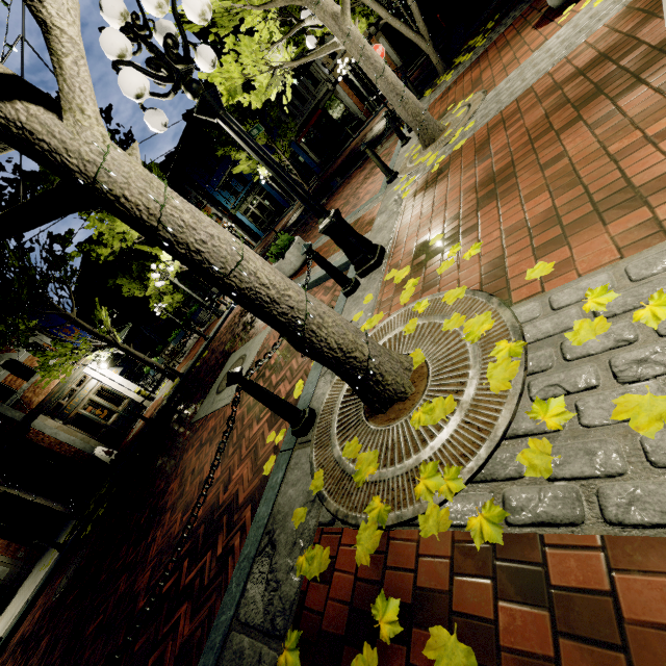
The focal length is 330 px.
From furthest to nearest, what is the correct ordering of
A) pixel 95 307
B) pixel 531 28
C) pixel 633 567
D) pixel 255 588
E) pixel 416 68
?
pixel 95 307 > pixel 416 68 > pixel 531 28 > pixel 255 588 > pixel 633 567

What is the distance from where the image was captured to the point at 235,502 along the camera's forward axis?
3580mm

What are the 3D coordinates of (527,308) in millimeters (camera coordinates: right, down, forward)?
(1152, -145, 1977)

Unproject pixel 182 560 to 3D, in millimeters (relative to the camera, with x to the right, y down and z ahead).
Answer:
(-1664, 2517, 3686)

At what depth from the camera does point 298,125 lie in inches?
1082

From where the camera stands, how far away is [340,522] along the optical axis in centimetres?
205

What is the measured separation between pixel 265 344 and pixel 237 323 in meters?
5.26

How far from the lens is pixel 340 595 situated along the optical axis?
5.79 feet

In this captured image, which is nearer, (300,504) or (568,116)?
(300,504)

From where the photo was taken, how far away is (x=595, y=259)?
185 cm

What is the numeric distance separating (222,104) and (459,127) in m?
3.73

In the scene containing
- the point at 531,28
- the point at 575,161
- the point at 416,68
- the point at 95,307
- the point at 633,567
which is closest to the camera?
the point at 633,567

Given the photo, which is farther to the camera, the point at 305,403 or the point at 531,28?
the point at 531,28

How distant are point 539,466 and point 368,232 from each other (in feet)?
15.6

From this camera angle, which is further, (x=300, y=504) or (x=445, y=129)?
(x=445, y=129)

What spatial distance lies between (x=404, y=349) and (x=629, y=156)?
1.91 m

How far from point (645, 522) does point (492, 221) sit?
8.05 feet

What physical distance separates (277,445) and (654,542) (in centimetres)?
312

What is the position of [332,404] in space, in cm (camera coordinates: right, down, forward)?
(0, 64, 298)

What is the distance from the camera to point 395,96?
5598mm

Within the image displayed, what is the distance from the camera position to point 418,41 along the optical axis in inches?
372

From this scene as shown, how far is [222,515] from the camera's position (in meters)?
3.63

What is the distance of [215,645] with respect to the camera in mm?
2203
